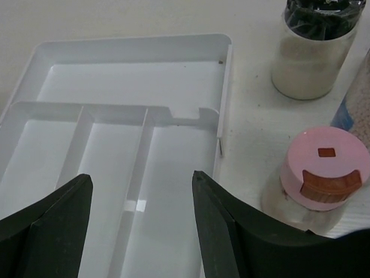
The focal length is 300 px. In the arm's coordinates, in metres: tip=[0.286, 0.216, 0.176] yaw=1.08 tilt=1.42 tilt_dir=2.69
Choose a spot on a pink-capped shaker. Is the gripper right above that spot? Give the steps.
Pink-capped shaker: at (324, 172)
Going straight down, the gripper lands at: (190, 243)
Offset right in the image ≈ 0.100 m
Offset up in the image ≈ 0.014 m
Image right, in the arm's axes = (cos(yaw), sin(yaw)) = (cos(1.08), sin(1.08)) = (0.471, 0.882)
Image up, in the arm's axes = (-sin(yaw), cos(yaw)) = (-0.882, 0.471)
Move = offset right × image right + offset up × image up = 0.100 × (0.471, 0.882) + 0.014 × (-0.882, 0.471) = (0.035, 0.095) m
Target = tip + move = (0.286, 0.216) + (0.035, 0.095) = (0.321, 0.311) m
Distance to move = √(0.035² + 0.095²) = 0.101 m
Lined up (within 0.02 m)? 0.101 ≥ 0.02, so no
